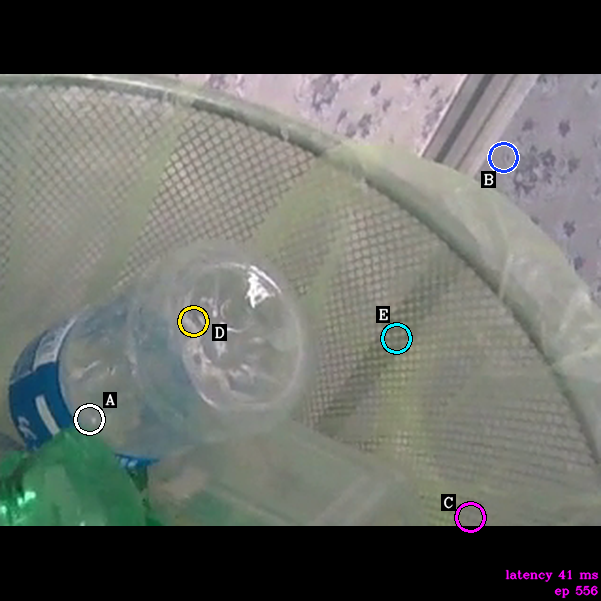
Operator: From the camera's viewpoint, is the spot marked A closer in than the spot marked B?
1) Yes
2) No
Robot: 1)
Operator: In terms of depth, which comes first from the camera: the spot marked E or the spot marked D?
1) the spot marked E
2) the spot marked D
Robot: 2)
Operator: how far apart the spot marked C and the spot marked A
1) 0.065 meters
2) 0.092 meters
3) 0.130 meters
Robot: 3)
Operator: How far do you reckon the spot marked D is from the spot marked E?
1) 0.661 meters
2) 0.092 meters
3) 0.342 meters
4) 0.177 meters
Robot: 2)
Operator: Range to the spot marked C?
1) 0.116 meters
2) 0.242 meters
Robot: 2)
